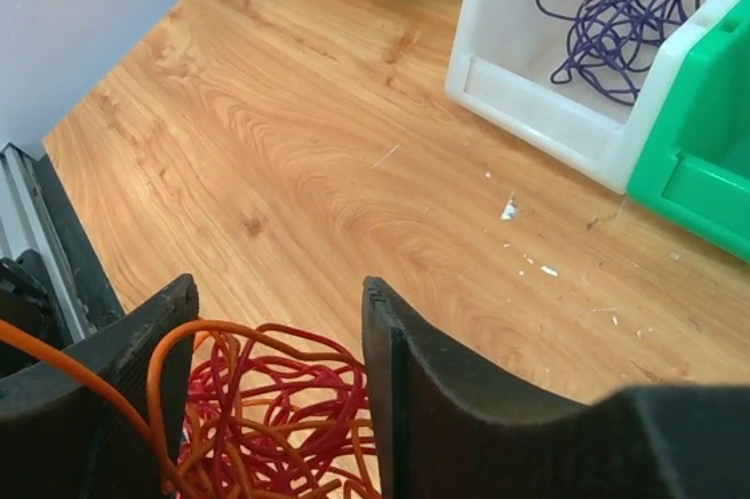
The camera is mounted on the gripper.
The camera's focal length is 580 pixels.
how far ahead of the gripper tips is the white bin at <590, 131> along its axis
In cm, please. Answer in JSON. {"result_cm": 12}
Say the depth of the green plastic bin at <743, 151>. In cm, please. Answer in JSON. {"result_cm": 27}
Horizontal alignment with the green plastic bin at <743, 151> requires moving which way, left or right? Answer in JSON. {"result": "right"}
